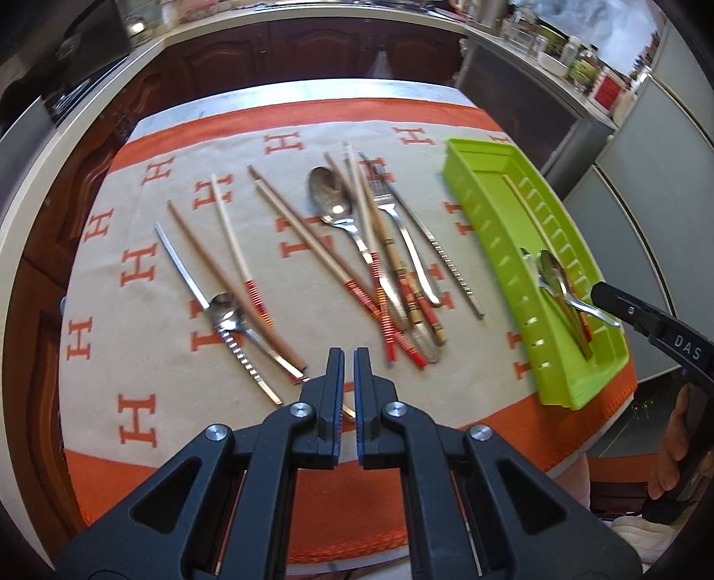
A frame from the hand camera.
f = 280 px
How long would a straight line from the fork near (383, 196) to the beige cloth near (147, 338) be? A rough figure will do.
Roughly 26 centimeters.
Going by depth from the camera, is the spot at (317, 213) the nearer one relative to the spot at (219, 304)?
Nope.
Please give distance of the steel spoon near (330, 192) from the spot at (380, 447). A rough figure will do.
roughly 22 centimeters
